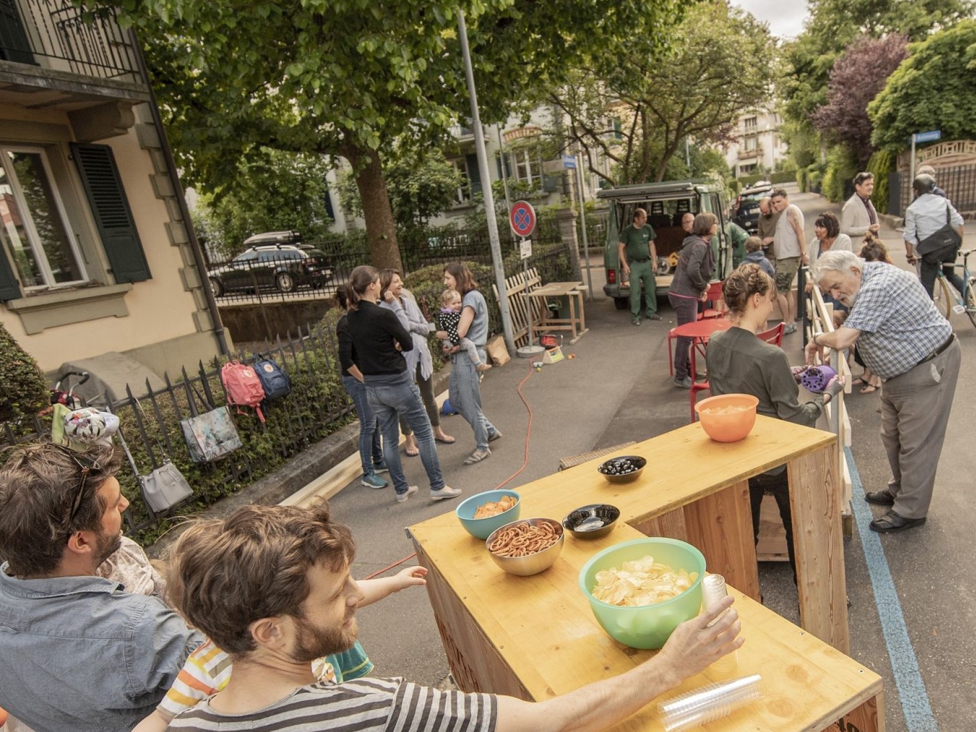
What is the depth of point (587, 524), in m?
2.42
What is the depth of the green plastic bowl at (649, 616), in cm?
173.0
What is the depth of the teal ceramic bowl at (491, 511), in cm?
255.7
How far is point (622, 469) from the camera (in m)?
2.88
